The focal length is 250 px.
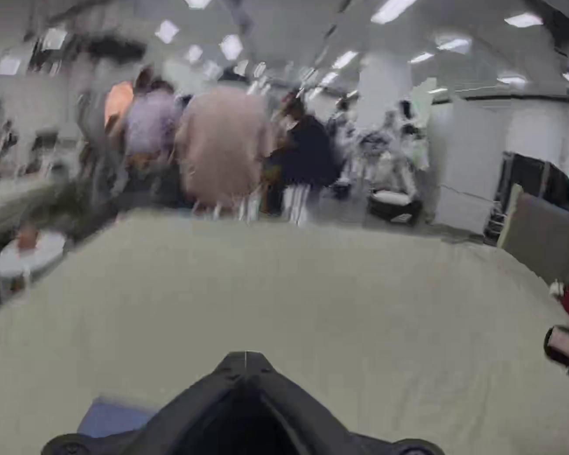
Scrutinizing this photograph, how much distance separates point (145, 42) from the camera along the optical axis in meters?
5.01

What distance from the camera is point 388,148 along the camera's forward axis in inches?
111.16

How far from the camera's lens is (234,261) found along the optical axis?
26.54 inches

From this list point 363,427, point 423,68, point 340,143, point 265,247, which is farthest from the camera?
point 423,68

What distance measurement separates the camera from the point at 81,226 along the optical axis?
1.60 m

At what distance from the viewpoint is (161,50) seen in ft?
18.80

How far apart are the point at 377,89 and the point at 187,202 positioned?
18.417ft

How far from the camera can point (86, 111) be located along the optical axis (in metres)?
0.99

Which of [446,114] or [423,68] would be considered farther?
[423,68]

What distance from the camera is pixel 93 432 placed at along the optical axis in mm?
175

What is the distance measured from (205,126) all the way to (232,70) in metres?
7.25

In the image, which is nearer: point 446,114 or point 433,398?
point 433,398

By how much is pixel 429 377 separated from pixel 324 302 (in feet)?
0.92

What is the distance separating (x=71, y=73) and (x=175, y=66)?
3.01m

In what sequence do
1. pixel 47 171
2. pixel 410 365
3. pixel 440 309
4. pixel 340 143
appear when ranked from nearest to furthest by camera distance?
pixel 410 365, pixel 440 309, pixel 47 171, pixel 340 143

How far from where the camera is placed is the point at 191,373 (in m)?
0.32

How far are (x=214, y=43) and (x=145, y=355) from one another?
26.917 feet

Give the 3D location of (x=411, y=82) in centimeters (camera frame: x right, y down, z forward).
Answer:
(312.5, -344.4, 490.8)

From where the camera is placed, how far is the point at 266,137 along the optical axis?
139.1 centimetres

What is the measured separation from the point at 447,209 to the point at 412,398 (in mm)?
3424

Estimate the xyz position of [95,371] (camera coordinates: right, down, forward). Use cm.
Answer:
(-28.9, 22.4, 26.5)

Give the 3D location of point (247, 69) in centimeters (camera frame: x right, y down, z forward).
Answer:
(-98.1, -502.7, 688.4)

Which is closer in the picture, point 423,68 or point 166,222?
point 166,222
